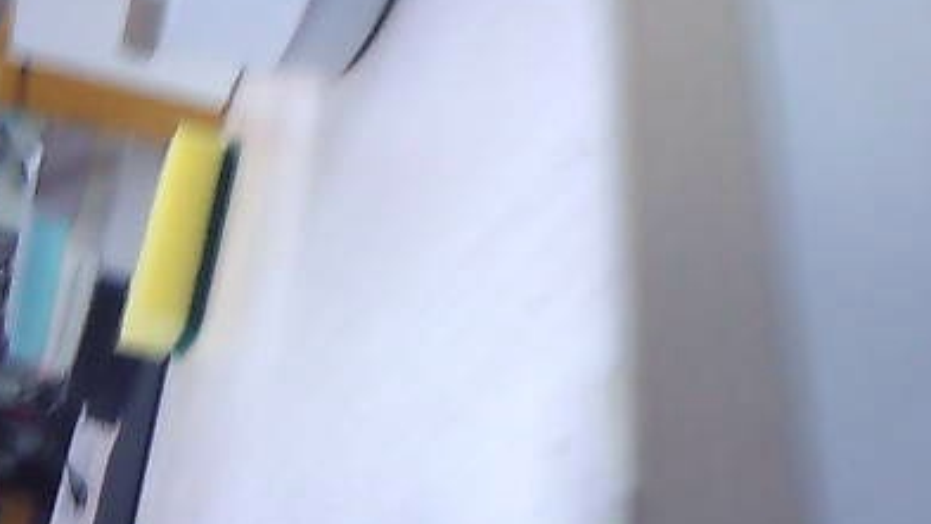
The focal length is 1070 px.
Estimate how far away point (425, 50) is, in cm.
23.3
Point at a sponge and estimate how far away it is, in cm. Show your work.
Position in the image: (178, 252)
Opposite edges: (151, 360), (209, 130)
Apparent size = √((209 − 151)² + (360 − 130)²) = 237 px
Real size ≈ 12.0 cm
Depth = focal length × real size / apparent size = 1070 × 12.0 / 237 = 54.2 cm
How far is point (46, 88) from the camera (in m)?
0.650
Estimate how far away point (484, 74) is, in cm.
18.8
